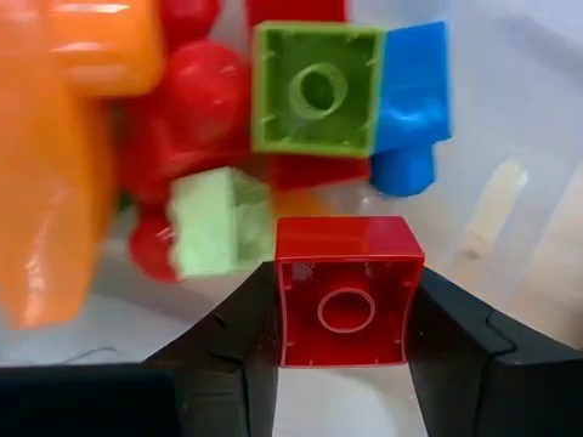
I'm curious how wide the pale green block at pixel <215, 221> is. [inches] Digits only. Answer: 1.3
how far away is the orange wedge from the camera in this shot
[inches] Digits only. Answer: 3.7
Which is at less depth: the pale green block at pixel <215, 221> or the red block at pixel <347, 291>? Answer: red block
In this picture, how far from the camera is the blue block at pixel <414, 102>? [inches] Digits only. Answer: 4.9
